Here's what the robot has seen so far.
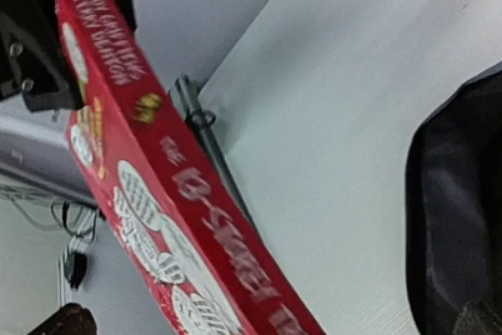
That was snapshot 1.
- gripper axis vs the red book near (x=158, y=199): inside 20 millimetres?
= no
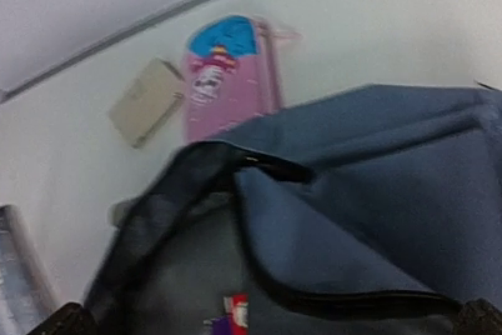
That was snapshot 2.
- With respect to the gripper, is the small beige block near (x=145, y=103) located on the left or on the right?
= left
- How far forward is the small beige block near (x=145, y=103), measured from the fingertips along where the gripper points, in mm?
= 396
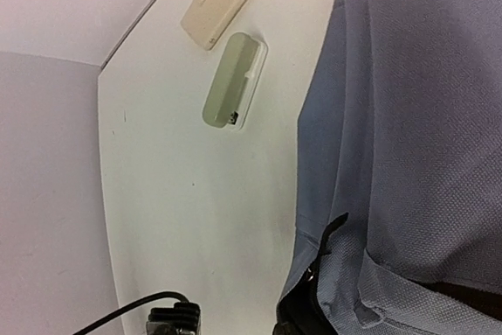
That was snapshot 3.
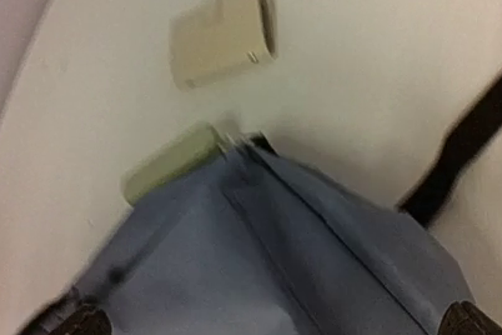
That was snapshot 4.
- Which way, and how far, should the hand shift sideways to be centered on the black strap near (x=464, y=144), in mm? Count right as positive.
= 123
